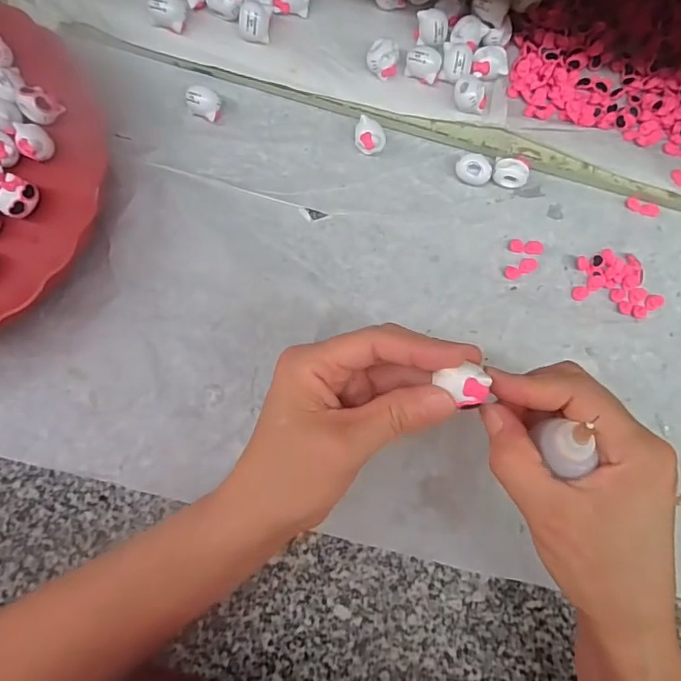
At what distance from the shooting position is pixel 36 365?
34.9 centimetres

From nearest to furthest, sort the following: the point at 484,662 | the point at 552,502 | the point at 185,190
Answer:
the point at 552,502, the point at 484,662, the point at 185,190

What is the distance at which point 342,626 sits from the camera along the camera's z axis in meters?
0.33

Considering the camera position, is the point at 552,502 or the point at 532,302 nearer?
the point at 552,502

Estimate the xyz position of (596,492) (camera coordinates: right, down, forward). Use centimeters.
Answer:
(10.4, 6.0, 20.0)

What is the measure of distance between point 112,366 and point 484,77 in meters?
0.33

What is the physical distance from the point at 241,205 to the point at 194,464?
178mm

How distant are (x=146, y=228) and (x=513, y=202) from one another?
0.865 ft

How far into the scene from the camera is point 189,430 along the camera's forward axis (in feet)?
1.11

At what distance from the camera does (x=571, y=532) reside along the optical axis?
199 millimetres

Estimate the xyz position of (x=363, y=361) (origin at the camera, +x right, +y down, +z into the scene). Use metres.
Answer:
(0.012, 0.008, 0.229)

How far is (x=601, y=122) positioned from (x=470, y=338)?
0.18 m

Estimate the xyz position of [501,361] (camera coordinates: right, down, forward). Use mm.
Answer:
(111, 13, 335)

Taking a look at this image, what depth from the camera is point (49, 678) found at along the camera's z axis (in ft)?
0.87

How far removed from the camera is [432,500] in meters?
0.33

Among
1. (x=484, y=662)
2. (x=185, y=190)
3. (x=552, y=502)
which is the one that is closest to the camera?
(x=552, y=502)

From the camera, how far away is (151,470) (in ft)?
1.11

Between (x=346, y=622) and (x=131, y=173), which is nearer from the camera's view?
(x=346, y=622)

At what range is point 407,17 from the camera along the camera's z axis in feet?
1.18

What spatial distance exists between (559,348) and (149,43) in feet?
1.21

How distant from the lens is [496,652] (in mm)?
320

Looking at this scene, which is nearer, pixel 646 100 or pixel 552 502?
pixel 552 502

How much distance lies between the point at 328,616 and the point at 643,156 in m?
0.38
